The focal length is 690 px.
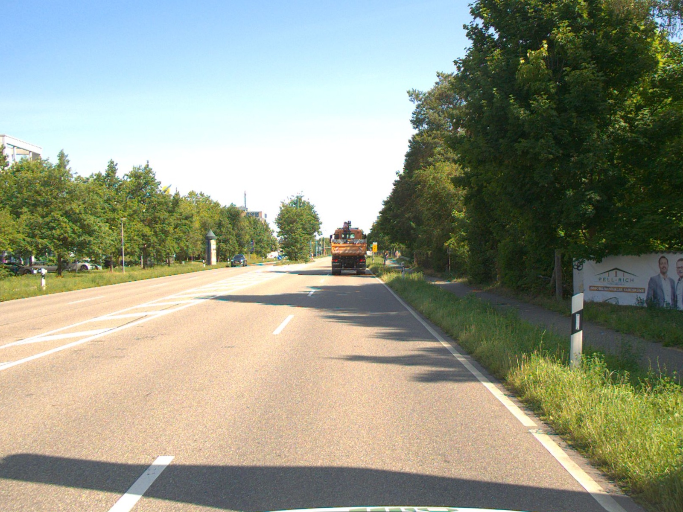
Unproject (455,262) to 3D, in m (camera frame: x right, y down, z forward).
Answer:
(7.01, 0.38, 42.15)

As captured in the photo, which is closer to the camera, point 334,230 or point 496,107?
point 496,107

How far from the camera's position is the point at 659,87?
2003 centimetres

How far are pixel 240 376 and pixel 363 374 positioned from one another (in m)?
1.51

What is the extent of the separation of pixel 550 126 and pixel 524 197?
3.17m

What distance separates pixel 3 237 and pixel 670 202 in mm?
39005

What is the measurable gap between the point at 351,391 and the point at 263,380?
3.78ft

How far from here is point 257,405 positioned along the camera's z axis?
22.7ft

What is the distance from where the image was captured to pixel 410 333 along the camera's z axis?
13.0 meters

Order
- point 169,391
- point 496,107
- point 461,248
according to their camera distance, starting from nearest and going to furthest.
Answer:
point 169,391
point 496,107
point 461,248

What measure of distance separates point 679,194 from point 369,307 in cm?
885

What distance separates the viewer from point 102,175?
242 ft

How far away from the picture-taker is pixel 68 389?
779 cm

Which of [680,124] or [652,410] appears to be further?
[680,124]

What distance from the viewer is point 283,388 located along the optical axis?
7922 millimetres

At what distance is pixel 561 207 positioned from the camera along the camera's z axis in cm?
1928

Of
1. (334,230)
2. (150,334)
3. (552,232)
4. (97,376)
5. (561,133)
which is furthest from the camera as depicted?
(334,230)

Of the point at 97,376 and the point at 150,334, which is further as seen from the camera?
the point at 150,334

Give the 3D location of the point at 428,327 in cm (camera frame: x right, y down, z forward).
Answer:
(181, 140, 1417)

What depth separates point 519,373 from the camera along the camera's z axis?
788 centimetres

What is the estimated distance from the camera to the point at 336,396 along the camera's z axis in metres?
7.34

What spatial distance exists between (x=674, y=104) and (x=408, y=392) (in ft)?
46.0

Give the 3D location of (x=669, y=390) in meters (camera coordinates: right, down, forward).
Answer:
(3.21, 1.26, 6.65)
